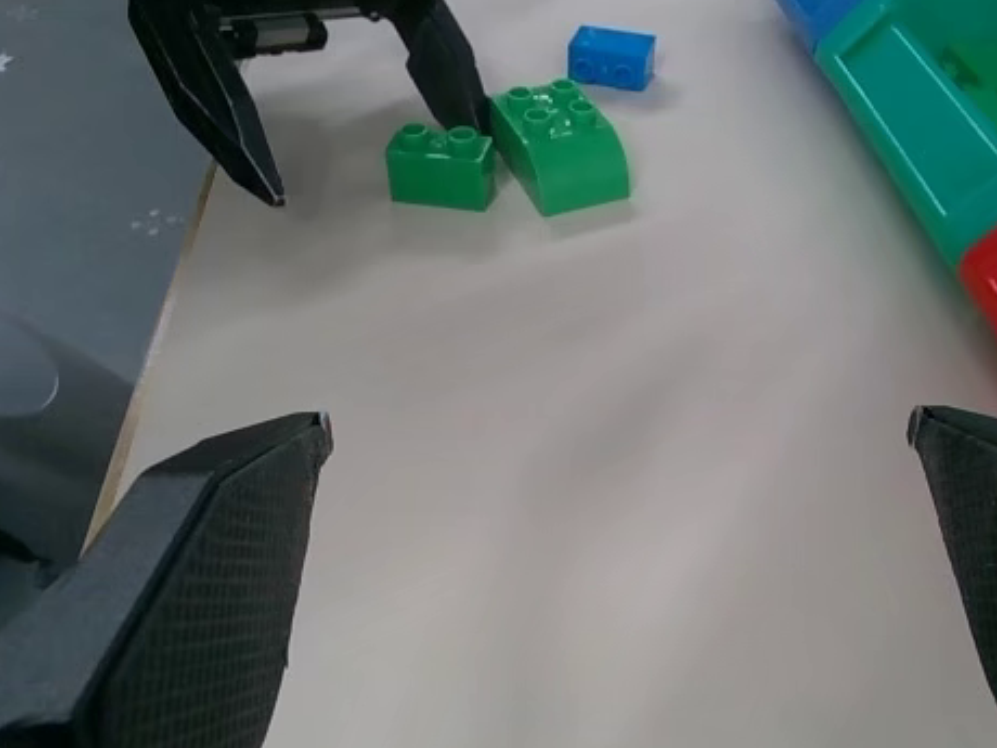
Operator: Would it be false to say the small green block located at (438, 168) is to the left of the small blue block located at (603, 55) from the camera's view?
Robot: No.
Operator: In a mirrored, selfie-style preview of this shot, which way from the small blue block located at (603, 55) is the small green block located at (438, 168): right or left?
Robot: Right.
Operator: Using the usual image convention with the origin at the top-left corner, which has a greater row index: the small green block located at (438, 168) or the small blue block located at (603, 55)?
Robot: The small green block.
